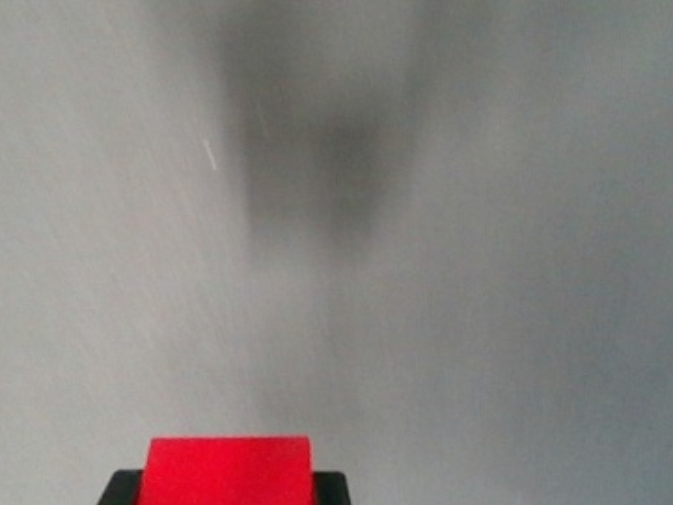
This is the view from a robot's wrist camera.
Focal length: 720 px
measured depth of the spot at (398,155): 20 centimeters
range to the spot at (107,123): 19 centimeters
camera depth of the spot at (399,431): 25 centimeters
the spot at (612,88) z-depth: 20 centimeters
depth to the spot at (314,299): 22 centimeters
depth to the spot at (670,289): 23 centimeters
the spot at (375,68) distance from viewpoint: 19 centimeters
straight-line distance the spot at (612,88) to the spot at (670,289): 7 centimeters
